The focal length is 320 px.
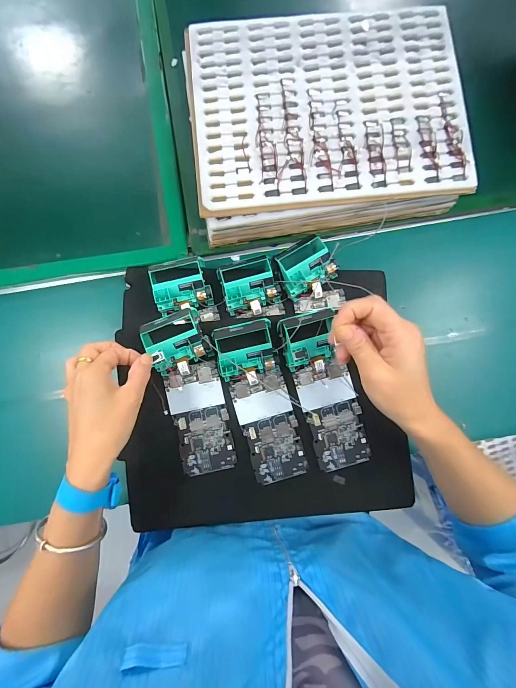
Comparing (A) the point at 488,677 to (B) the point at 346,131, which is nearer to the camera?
(A) the point at 488,677

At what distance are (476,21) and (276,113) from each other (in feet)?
1.396

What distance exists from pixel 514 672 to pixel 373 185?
43.7 cm

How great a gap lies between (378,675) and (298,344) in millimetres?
264

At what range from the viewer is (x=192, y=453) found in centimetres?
38.3

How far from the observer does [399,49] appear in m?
0.396

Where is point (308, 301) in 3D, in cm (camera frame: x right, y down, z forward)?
(6.5, -5.5, 42.3)

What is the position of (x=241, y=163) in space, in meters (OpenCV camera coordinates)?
(-0.020, -0.209, 0.376)

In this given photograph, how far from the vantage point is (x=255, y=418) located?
15.33 inches

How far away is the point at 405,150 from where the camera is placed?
1.240ft

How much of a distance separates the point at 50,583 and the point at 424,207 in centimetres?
57.7

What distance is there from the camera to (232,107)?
1.261ft

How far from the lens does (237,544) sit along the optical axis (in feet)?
1.024

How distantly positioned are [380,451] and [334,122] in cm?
39.6

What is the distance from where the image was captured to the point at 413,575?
11.96 inches

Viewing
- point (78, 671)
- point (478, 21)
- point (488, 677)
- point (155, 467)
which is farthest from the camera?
point (478, 21)

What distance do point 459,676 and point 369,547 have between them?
0.437ft

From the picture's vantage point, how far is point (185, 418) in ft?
1.260

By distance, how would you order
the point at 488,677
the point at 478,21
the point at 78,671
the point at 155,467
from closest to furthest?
the point at 78,671
the point at 488,677
the point at 155,467
the point at 478,21

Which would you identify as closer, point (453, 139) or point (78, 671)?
point (78, 671)

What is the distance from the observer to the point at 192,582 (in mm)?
264

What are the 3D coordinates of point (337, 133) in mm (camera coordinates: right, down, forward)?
(92, -244, 381)
